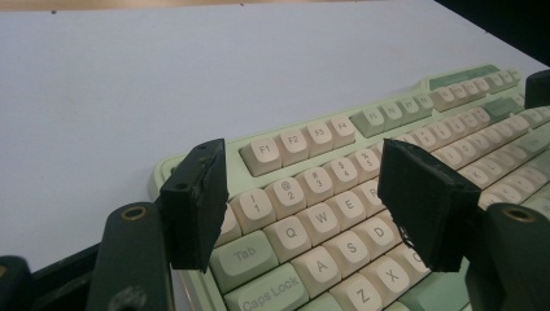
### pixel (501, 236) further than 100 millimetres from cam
Nope.

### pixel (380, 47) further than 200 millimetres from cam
Yep.

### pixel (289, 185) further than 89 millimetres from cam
Yep.

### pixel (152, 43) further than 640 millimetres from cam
Nope.

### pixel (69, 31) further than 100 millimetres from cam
Yep.

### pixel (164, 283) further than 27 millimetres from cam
Yep.

